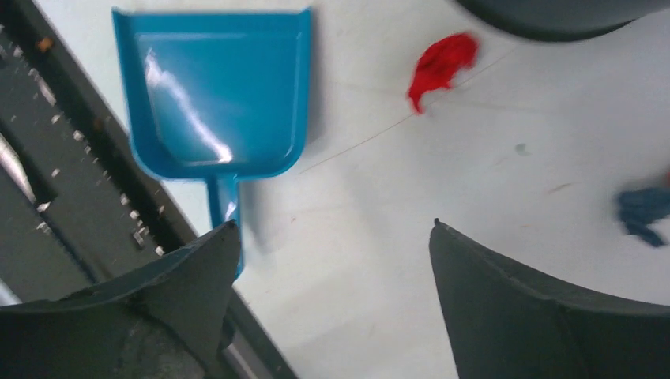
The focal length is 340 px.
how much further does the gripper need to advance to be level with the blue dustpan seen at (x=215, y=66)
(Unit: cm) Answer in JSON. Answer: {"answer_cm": 13.4}
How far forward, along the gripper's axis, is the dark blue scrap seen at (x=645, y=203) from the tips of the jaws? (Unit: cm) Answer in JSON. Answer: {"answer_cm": 7.5}
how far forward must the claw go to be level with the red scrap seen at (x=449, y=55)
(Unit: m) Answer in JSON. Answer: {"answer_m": 0.130}
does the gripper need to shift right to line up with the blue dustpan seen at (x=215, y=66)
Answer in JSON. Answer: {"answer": false}
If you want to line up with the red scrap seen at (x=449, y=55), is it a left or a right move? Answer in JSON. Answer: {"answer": "right"}
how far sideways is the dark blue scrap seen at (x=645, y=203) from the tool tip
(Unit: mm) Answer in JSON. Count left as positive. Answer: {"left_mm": -242}
